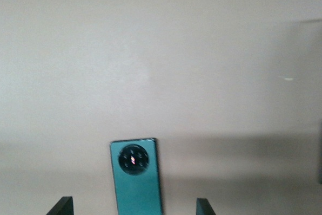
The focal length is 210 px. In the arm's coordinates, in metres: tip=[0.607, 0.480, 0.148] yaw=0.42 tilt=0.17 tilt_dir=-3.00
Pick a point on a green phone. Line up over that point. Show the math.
Green phone: pixel (137, 194)
Spot straight below the gripper: (159, 159)
Offset right in the image ≈ -0.034 m
Offset up in the image ≈ -0.054 m
Image right, in the arm's axes = (cos(yaw), sin(yaw)) = (cos(0.42), sin(0.42)) = (0.913, 0.408)
Image up, in the arm's axes = (-sin(yaw), cos(yaw)) = (-0.408, 0.913)
Move = offset right × image right + offset up × image up = -0.034 × (0.913, 0.408) + (-0.054) × (-0.408, 0.913) = (-0.009, -0.063) m
Target = tip + move = (0.607, 0.480) + (-0.009, -0.063) = (0.598, 0.417) m
Distance to move = √((-0.009)² + (-0.063)²) = 0.064 m
Lined up to begin with (within 0.02 m)? 0.064 ≥ 0.02, so no
